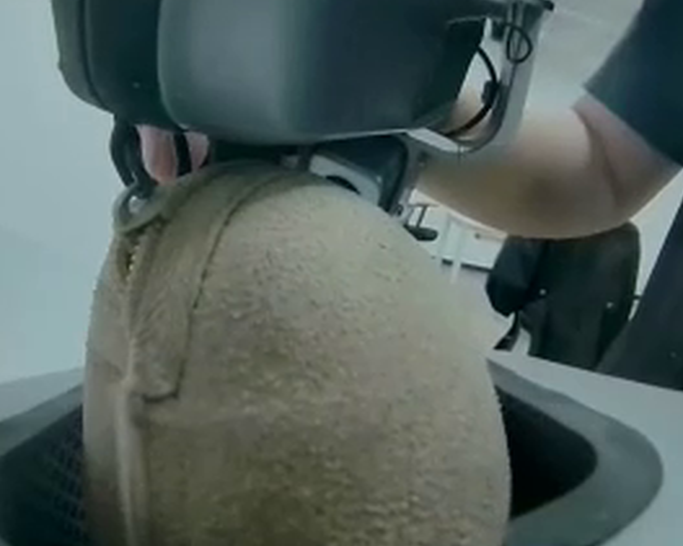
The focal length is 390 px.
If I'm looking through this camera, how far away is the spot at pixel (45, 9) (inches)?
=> 27.2 in from the camera.
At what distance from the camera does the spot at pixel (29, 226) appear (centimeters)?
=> 98.1 cm, roughly.
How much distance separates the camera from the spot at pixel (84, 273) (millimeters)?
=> 644 mm.
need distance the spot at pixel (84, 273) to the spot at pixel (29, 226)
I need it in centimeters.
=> approx 59.5 cm
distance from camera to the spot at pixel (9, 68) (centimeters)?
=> Maybe 67.3 cm.
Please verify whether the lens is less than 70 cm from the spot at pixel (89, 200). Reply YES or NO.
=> NO.
